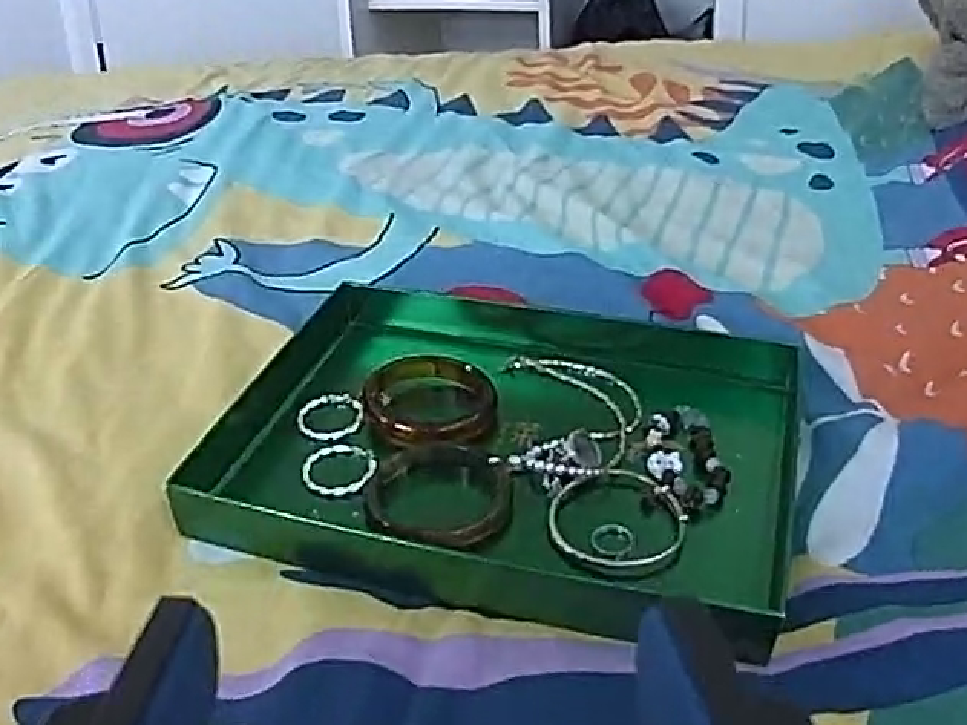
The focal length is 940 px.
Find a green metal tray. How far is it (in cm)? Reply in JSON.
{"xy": [290, 517], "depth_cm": 43.4}
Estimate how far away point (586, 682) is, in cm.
38.0
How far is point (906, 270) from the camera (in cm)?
63.8
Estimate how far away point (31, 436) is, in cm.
54.7
